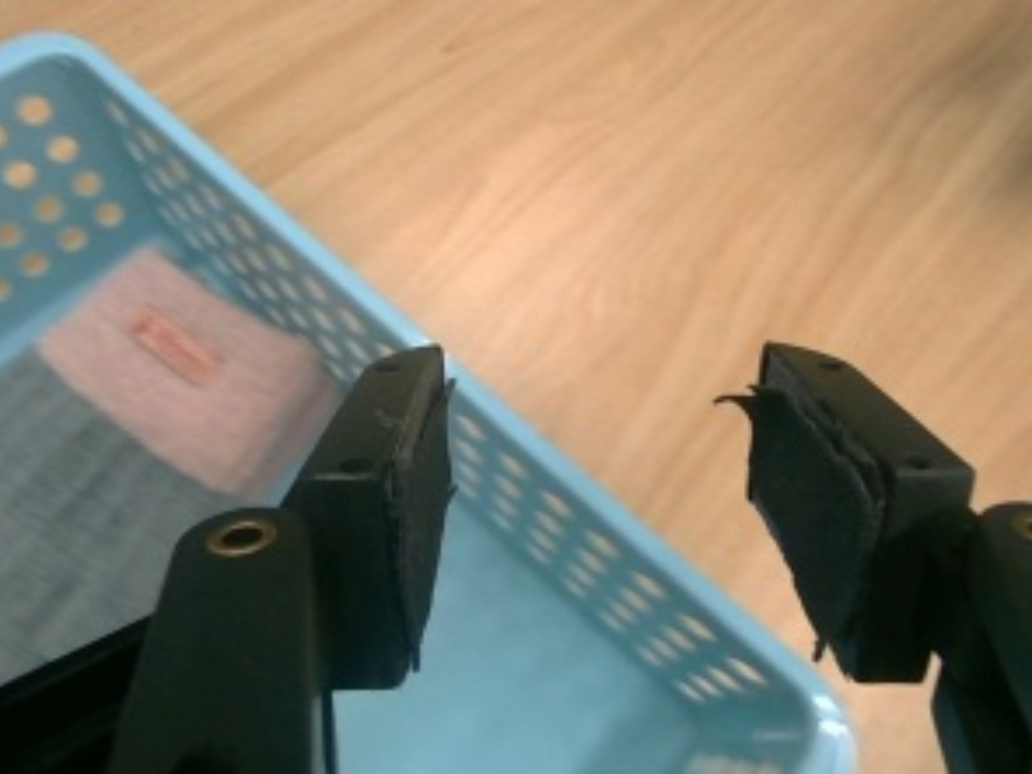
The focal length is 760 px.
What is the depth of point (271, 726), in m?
0.052
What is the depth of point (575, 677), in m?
0.241
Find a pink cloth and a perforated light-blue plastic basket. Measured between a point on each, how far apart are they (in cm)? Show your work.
Pink cloth: at (211, 383), depth ~ 26.1 cm
Perforated light-blue plastic basket: at (606, 712), depth ~ 23.8 cm
Gap across the image ~ 17.0 cm
Depth gap = 26.1 - 23.8 = 2.3 cm
Distance = sqrt(gap across the image**2 + depth gap**2) = sqrt(17.0**2 + 2.3**2) = 17.2 cm
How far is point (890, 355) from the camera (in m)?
0.299
